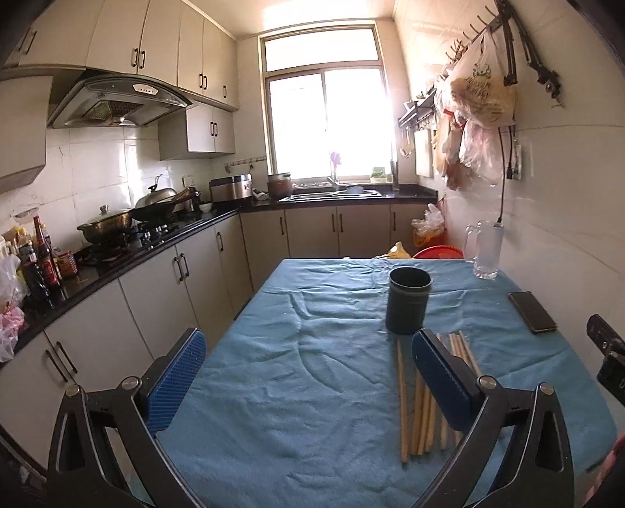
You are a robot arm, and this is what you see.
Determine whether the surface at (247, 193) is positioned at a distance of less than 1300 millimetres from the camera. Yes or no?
no

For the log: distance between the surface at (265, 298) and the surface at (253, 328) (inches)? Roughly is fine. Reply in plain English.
Straight-line distance, the surface at (265, 298) to the surface at (253, 328): 5 inches.

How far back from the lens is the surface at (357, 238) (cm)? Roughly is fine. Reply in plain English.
Measured from the camera, the surface at (357, 238) is 167 centimetres away.

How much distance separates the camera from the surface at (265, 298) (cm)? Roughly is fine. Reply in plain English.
The camera is separated from the surface at (265, 298) by 56 centimetres.

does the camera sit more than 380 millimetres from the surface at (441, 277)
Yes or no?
yes

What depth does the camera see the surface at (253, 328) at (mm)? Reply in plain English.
The distance from the camera to the surface at (253, 328) is 447 millimetres.

